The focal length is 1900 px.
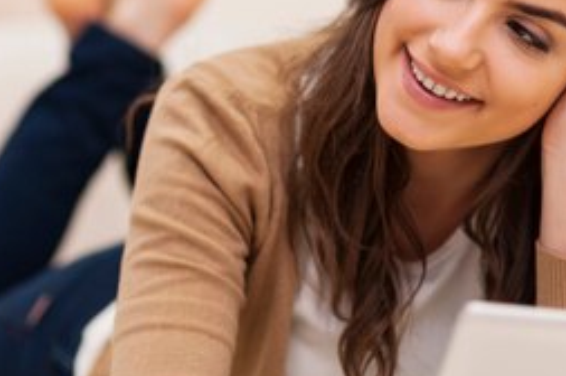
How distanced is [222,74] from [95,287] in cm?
38

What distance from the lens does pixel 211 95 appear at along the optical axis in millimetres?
1182

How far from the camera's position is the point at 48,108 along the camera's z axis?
168 centimetres

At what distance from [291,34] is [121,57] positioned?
0.32 m

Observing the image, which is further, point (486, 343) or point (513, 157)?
point (513, 157)

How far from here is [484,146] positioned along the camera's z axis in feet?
3.95

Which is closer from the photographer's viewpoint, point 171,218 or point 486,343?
point 486,343

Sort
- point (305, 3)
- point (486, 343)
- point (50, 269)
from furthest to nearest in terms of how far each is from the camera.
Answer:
point (305, 3)
point (50, 269)
point (486, 343)

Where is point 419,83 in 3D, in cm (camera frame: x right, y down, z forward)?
(8, -6, 109)

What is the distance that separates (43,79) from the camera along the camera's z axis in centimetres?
214

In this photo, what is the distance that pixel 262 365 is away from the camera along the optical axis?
47.1 inches

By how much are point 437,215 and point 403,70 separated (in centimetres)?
17

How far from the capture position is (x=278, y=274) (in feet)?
3.89

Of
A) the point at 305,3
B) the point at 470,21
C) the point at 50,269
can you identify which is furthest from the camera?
the point at 305,3

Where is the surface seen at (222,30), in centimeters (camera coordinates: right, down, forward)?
(-7, -18, 220)

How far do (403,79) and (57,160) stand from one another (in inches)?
25.6

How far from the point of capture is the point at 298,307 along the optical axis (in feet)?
4.00

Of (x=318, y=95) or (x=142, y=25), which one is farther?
(x=142, y=25)

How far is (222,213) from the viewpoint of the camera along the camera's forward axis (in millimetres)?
1152

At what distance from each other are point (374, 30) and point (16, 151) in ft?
2.03

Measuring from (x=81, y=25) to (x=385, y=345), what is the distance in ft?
2.20

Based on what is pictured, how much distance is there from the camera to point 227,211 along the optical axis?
1156 mm

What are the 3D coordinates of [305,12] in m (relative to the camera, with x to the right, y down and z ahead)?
(0.03, -0.24, 2.59)
